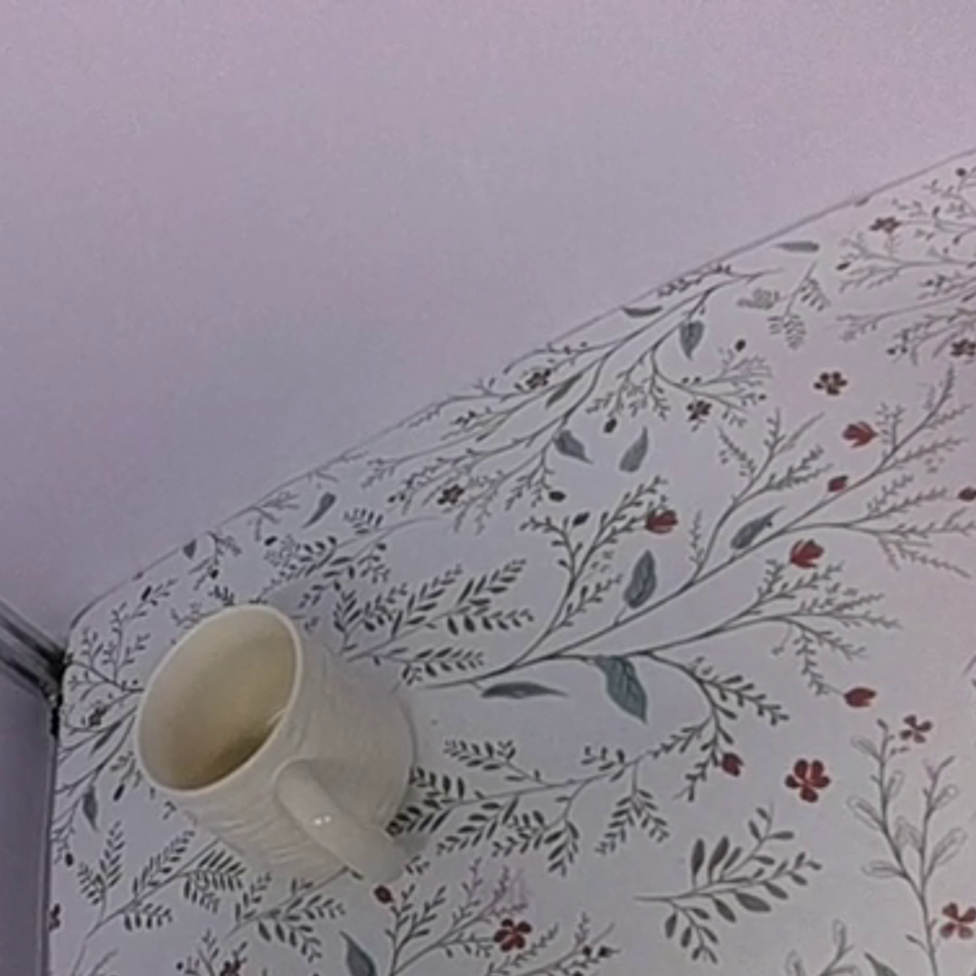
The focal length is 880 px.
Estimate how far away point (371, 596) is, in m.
0.467
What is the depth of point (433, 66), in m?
0.392
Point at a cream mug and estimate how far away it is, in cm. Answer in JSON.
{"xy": [278, 752], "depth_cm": 32.3}
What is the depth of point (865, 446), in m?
0.384
